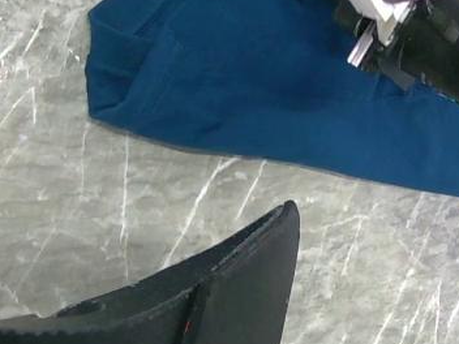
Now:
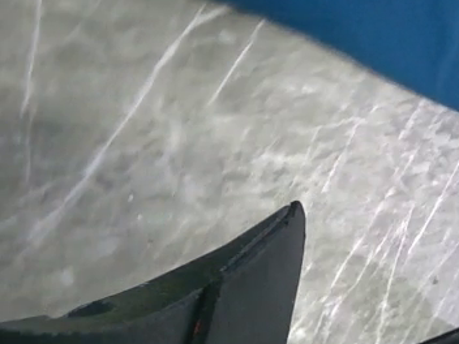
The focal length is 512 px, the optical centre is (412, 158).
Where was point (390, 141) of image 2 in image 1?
[398, 229]
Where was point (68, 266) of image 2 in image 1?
hidden
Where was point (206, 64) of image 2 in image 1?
[229, 194]
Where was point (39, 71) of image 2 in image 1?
[128, 214]
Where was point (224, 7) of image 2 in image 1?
[235, 157]
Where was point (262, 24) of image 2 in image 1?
[265, 162]
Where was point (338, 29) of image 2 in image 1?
[321, 154]
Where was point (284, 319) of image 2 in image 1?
on the gripper
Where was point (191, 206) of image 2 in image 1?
hidden
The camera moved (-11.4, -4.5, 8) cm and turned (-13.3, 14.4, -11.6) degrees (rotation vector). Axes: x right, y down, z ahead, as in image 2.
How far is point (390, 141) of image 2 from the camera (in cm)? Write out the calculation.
In image 1: (398, 229)
Lens distortion: small
Without the rotation = (398, 229) rotated by (13.3, -14.4, 11.6) degrees = (264, 92)
Shift in x = 264 - 390 = -126 px
Pixels from centre = 264 - 412 = -148 px
Depth = (focal length × move right - pixels from centre × move ahead) / shift = (512 × (-11.4) - (-148) × 8) / (-126) = (-5836.8 - (-1184)) / (-126) = -4652.8 / (-126) = 36.9 cm
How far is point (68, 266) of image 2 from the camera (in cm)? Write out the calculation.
In image 1: hidden, so can't triangulate
Estimated depth ≈ 20.1 cm
